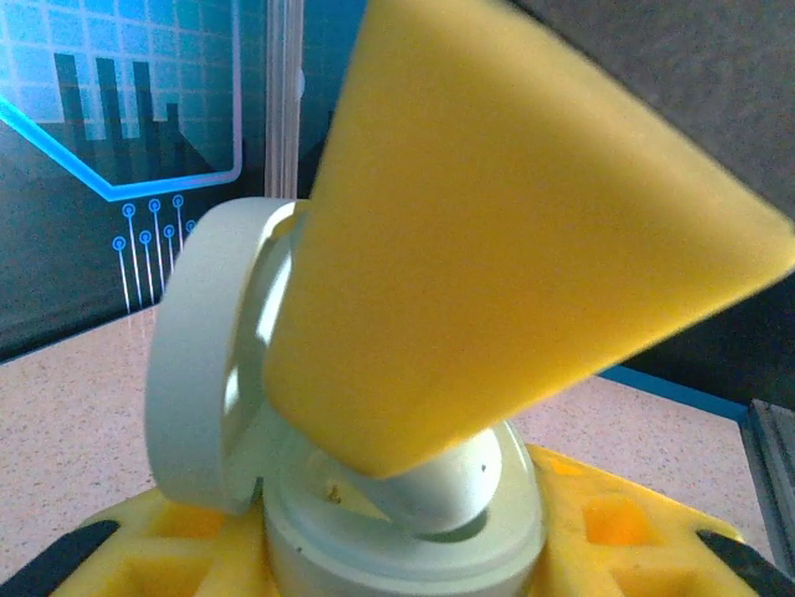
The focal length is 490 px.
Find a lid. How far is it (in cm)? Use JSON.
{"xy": [211, 422], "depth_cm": 4.6}
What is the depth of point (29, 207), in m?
0.500
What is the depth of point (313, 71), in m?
0.728
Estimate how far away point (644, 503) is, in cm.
6.5
